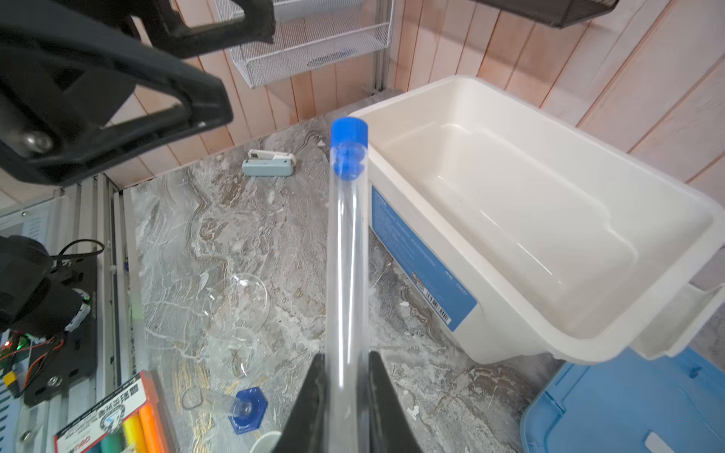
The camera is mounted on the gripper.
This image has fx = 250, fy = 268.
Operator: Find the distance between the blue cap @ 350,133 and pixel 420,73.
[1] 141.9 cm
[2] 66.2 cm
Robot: [2]
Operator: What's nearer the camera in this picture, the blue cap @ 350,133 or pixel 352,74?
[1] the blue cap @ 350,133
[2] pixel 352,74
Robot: [1]
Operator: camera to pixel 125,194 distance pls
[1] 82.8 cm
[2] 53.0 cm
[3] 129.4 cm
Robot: [2]
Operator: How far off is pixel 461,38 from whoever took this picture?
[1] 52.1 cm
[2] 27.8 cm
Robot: [1]
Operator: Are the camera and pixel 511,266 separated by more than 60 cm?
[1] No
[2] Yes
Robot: [1]
